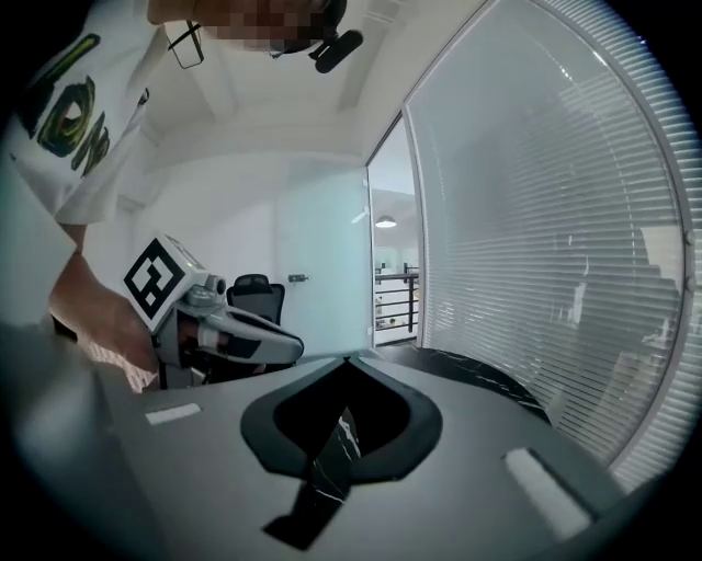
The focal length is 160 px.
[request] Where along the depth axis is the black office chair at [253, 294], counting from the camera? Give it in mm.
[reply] 1284
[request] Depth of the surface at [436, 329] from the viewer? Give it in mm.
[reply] 866
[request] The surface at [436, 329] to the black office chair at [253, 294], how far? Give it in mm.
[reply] 1382
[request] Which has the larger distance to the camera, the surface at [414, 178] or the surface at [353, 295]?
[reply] surface at [353, 295]
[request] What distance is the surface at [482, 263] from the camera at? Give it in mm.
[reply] 593
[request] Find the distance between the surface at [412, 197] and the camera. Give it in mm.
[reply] 2251
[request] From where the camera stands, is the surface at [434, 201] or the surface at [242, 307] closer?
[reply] surface at [434, 201]
